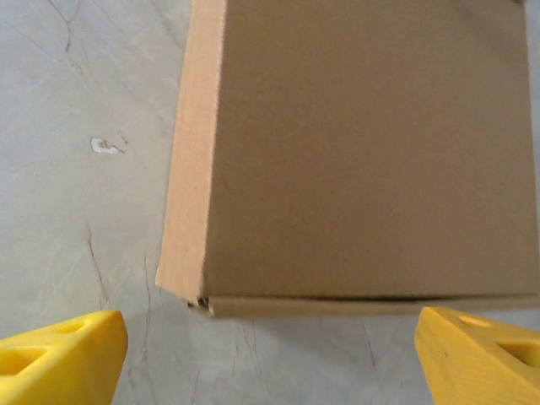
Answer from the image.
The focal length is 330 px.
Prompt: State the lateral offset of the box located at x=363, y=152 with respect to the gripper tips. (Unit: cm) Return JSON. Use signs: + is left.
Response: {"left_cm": -3.1}

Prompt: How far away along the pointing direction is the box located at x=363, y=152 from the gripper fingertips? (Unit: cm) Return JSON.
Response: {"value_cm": 4.2}

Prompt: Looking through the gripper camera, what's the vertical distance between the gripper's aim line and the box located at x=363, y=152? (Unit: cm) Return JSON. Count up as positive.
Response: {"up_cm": 3.8}

